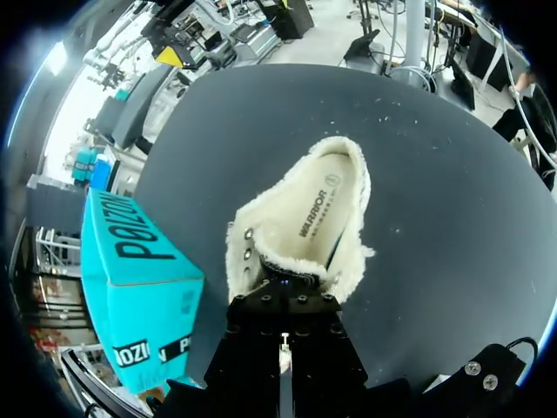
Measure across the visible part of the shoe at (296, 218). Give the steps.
Actual size ≈ 9.6 cm
Edges: (235, 218), (363, 220)
Apparent size = √((363 − 235)² + (220 − 218)²) = 128 px
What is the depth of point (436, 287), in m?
0.144
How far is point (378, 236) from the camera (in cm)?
18.2
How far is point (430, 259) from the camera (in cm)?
15.4
